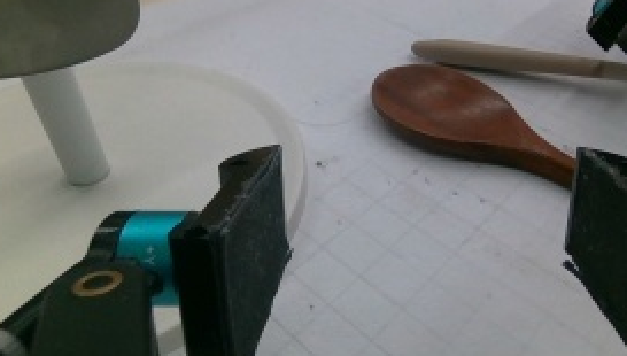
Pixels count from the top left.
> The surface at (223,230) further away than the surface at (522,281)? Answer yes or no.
No.
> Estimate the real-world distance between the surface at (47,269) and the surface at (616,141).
Approximately 11.9 inches.
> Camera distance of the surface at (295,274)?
Approximately 8.8 inches.
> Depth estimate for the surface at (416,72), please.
Approximately 12.4 inches.
